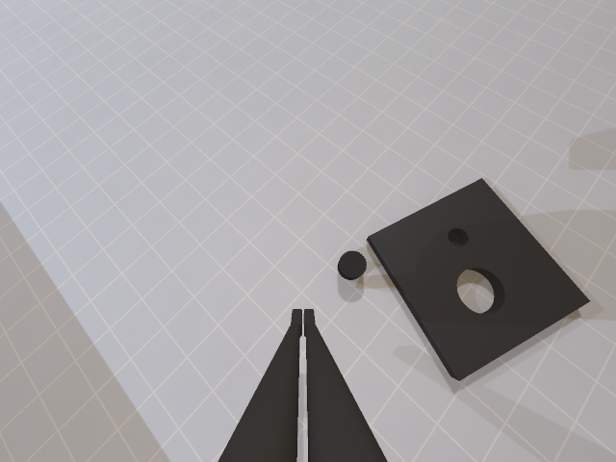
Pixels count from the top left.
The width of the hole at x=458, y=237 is 1.6 cm.
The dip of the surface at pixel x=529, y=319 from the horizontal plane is 0 deg.
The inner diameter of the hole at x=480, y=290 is 3.4 cm.
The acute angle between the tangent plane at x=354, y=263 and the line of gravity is 90 deg.
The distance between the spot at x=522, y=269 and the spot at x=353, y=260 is 12.8 cm.
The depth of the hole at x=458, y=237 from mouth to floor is 1.0 cm.
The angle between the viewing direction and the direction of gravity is 18 deg.
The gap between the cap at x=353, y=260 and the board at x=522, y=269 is 1.4 cm.
